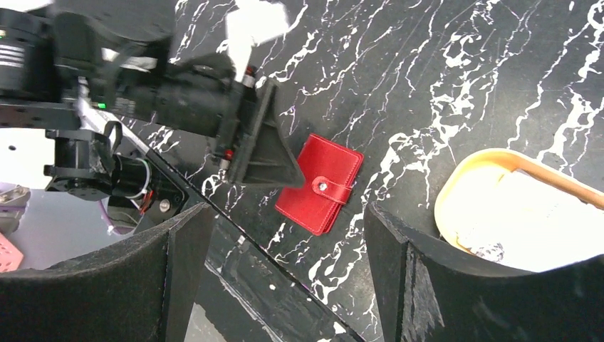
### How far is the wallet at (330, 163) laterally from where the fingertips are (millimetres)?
Seen from the wrist camera, the wallet at (330, 163) is offset from the fingertips by 43 millimetres to the right.

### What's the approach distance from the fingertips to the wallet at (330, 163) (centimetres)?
Depth-wise, along the approach, the wallet at (330, 163) lies in front of the fingers by 16.2 centimetres.

